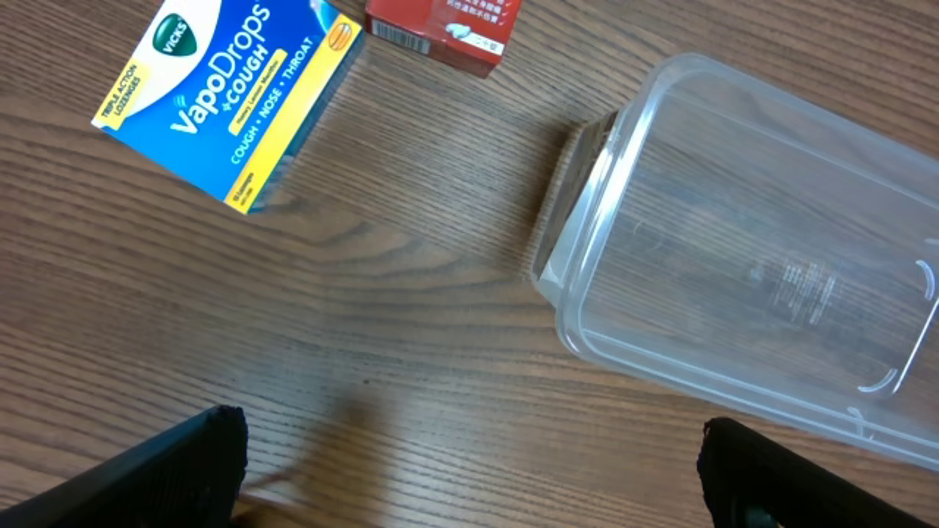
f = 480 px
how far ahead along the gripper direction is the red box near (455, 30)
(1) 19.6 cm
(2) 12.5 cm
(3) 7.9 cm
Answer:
1
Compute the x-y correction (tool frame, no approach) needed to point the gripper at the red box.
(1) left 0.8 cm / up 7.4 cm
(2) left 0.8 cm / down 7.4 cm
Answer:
1
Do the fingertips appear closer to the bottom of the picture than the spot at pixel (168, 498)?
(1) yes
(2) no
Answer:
2
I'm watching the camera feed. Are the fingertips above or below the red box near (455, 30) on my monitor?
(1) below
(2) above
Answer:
1
